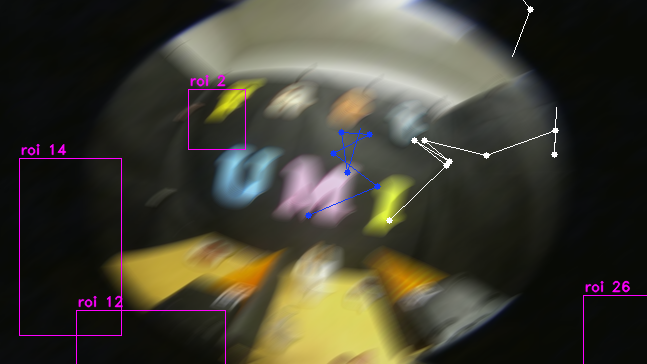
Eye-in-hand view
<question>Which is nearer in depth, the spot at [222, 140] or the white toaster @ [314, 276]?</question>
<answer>white toaster @ [314, 276]</answer>
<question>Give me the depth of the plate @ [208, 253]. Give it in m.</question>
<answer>0.606</answer>
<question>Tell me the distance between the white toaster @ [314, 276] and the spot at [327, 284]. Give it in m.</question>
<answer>0.052</answer>
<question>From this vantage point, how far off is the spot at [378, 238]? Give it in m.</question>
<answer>0.788</answer>
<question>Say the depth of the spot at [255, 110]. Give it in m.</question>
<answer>0.838</answer>
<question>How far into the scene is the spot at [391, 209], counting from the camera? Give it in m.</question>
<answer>0.800</answer>
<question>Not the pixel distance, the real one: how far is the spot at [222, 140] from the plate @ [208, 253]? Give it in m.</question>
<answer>0.740</answer>
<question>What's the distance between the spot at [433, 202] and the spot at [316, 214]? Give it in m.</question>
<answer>0.660</answer>
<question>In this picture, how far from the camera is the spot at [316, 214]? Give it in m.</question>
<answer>0.796</answer>
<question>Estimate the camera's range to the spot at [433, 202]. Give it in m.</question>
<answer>0.804</answer>
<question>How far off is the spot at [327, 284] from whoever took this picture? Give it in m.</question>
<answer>0.439</answer>
